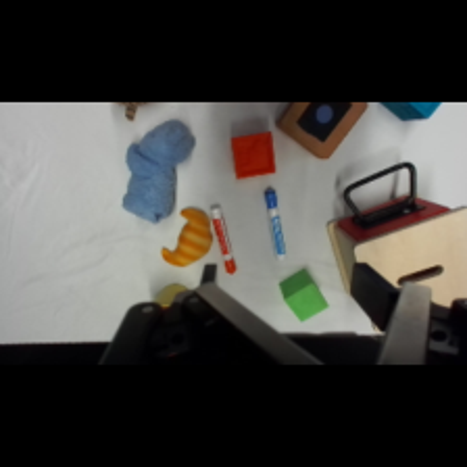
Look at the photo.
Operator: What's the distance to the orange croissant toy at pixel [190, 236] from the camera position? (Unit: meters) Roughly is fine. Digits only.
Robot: 0.42
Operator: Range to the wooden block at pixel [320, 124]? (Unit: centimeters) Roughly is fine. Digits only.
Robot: 35
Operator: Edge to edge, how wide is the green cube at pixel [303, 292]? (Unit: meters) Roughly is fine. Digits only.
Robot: 0.06
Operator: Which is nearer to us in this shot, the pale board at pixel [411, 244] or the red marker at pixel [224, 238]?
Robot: pale board
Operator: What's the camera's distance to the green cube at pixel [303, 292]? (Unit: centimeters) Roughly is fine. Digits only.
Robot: 43
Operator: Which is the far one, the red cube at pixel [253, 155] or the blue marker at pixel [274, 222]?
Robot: blue marker
